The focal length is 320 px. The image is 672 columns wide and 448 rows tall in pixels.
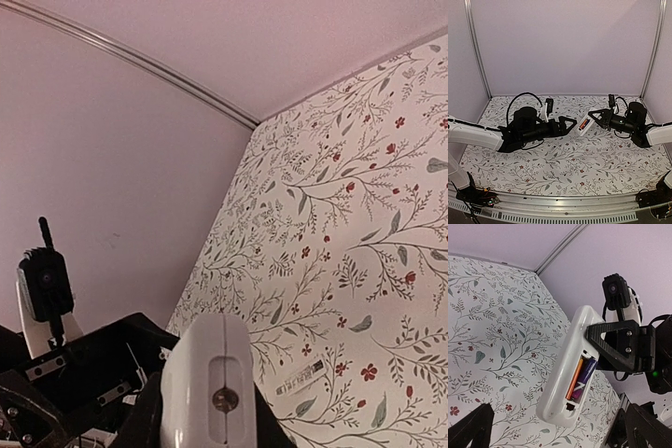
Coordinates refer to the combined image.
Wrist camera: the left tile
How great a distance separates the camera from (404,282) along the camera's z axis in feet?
0.864

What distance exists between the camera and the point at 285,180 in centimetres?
56.1

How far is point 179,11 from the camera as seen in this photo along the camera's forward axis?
0.543 m

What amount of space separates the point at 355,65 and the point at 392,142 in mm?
235

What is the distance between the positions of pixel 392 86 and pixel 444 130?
142 millimetres

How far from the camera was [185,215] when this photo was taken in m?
0.814

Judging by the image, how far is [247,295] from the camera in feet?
1.645

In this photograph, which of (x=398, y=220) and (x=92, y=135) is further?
(x=92, y=135)

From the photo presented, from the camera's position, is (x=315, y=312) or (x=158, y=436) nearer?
(x=158, y=436)

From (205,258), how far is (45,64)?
0.652 metres

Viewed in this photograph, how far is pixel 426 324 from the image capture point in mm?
224

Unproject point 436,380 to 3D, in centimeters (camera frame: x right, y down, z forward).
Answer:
(16.7, 12.0, 19.0)

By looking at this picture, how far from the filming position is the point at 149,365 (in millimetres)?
239

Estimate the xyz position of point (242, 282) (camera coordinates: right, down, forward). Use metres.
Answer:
(0.033, 0.100, 0.533)

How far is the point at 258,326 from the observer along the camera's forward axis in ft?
1.430

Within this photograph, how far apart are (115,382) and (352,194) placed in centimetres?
34.0

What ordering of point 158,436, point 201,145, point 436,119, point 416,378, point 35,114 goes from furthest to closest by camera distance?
1. point 201,145
2. point 35,114
3. point 436,119
4. point 416,378
5. point 158,436
